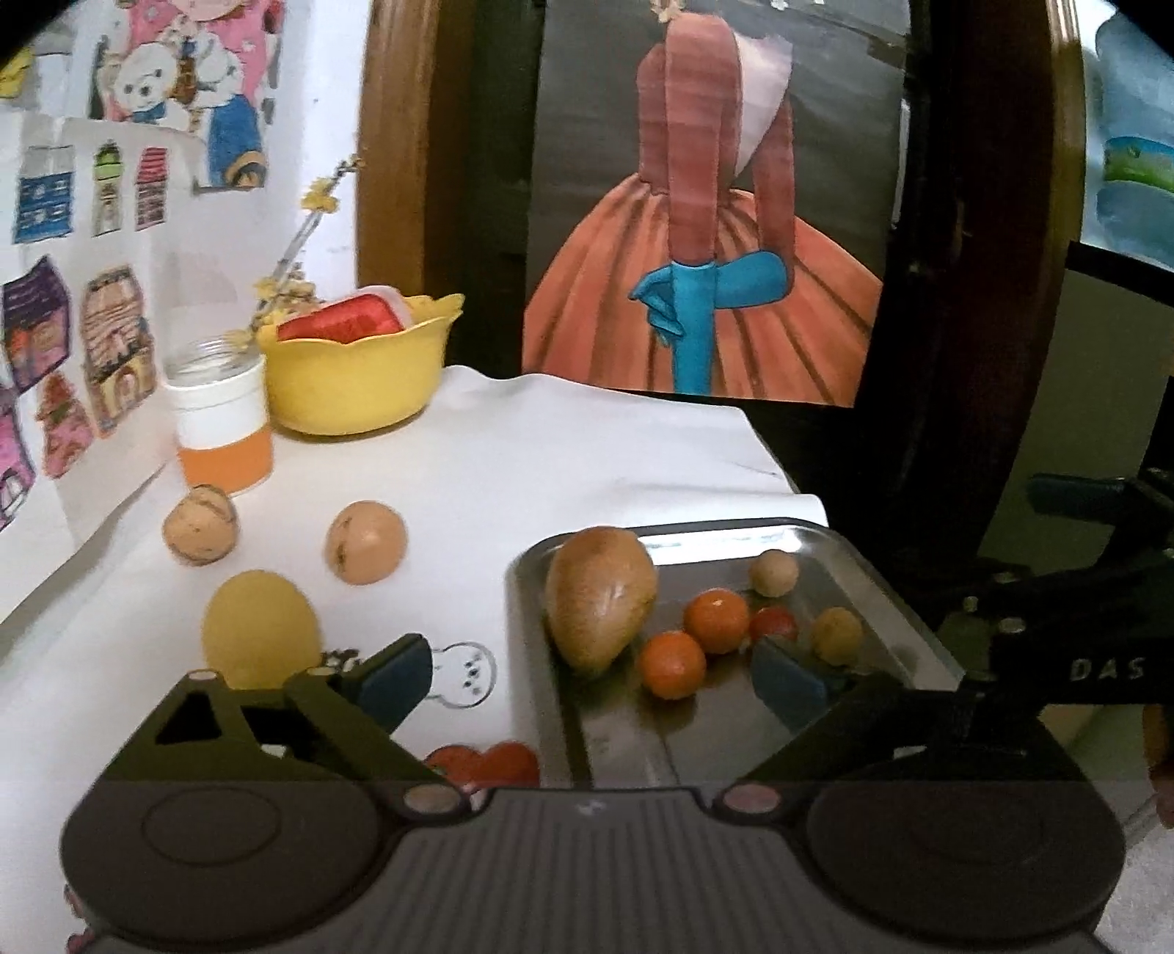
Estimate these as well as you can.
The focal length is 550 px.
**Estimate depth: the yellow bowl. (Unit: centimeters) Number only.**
37.9

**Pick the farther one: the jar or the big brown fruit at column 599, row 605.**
jar

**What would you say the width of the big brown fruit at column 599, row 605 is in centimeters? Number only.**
6.0

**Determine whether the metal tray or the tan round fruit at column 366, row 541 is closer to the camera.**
metal tray

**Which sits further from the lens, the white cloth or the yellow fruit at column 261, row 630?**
white cloth

